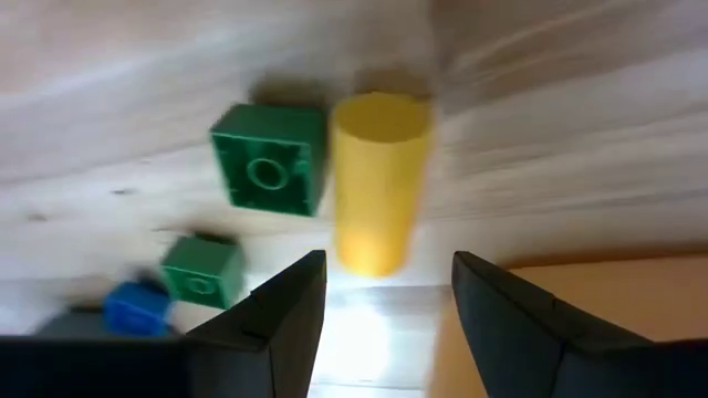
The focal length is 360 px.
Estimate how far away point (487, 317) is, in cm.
8.1
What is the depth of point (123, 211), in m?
0.191
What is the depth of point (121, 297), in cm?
21.4
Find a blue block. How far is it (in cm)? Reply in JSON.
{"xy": [136, 306], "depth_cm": 21.3}
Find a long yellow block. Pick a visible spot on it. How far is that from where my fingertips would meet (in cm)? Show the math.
Where the fingertips would meet: pixel (390, 264), depth ≈ 11.0 cm
Long yellow block: pixel (376, 178), depth ≈ 10.7 cm
Forward = object depth - fingertip depth = 10.7 - 11.0 = -0.3 cm
Right of the fingertips ≈ -0.4 cm
Down from the fingertips ≈ -2.6 cm
Total distance = √(forward² + right² + down²) = √((-0.3)² + (-0.4)² + (-2.6)²) = 2.6 cm
